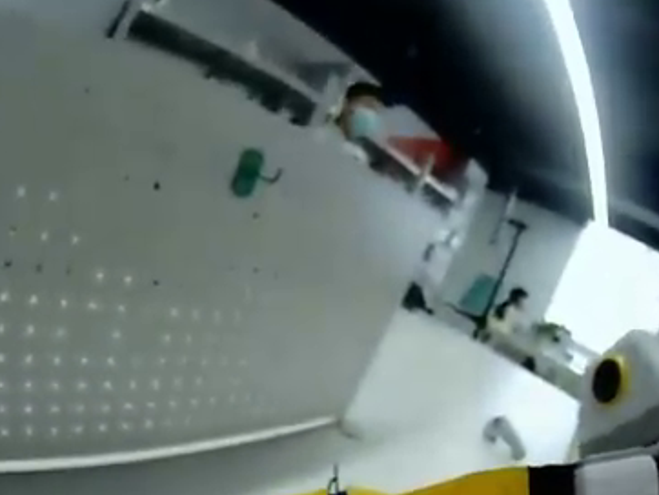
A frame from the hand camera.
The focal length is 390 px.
Q: what depth is the spot at (164, 292) at
Give it in millimeters. Answer in JSON.
A: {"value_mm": 312}
Q: Tell me the distance between the camera and the spot at (479, 253). Give it in millimeters. Answer in JSON.
A: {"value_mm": 5020}
Q: Depth-wise, the spot at (202, 417) or the spot at (146, 477): which comes first? Answer in JSON.
A: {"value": "spot at (146, 477)"}
Q: Need depth of the spot at (261, 326) from the camera. Give it in millimeters. Answer in JSON.
A: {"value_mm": 406}
Q: Please tell me whether the spot at (401, 173) or the spot at (263, 39) is farther from the camera. Answer in JSON.
A: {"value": "spot at (401, 173)"}
Q: How much distance lies between the spot at (202, 417) and the spot at (164, 292), point to point? Give it in millimeters. Answer in JSON.
A: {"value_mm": 169}
